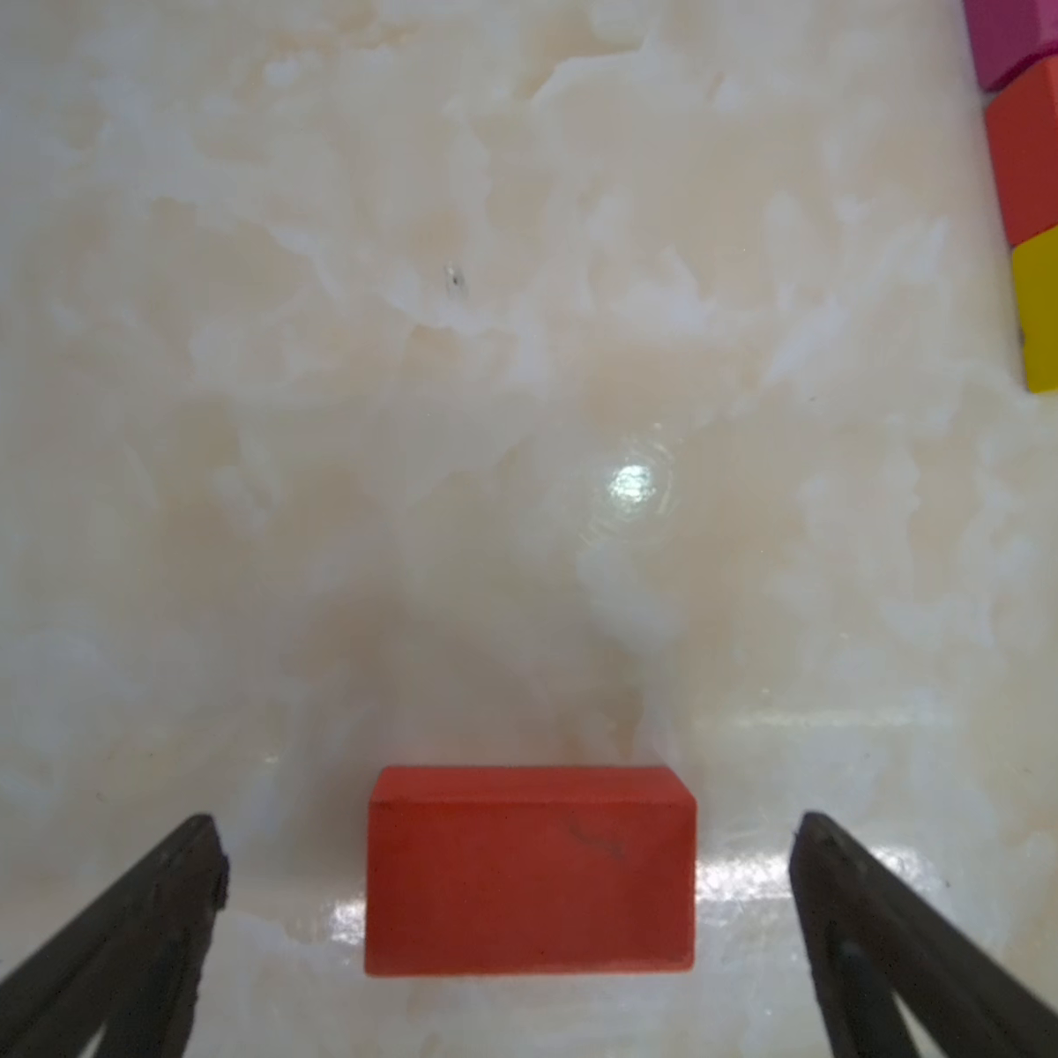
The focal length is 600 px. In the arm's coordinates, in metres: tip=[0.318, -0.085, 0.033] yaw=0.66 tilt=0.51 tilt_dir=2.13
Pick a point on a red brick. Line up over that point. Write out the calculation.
Red brick: at (529, 869)
Going straight down, the gripper lands at: (508, 818)
Gap right in the picture ≈ 0.004 m
Gap up in the picture ≈ -0.008 m
Picture right, in the arm's axes = (cos(yaw), sin(yaw)) = (cos(0.66), sin(0.66)) = (0.790, 0.613)
Picture up, in the arm's axes = (-sin(yaw), cos(yaw)) = (-0.613, 0.790)
Move = gap right * picture right + gap up * picture up = 0.004 * (0.790, 0.613) + (-0.008) * (-0.613, 0.790) = (0.008, -0.004) m
New position = tip + move = (0.318, -0.085) + (0.008, -0.004) = (0.326, -0.089) m
Length of the move = sqrt(0.008^2 + (-0.004)^2) = 0.009 m
Lined up already (within 0.02 m)? 0.009 < 0.02, so yes
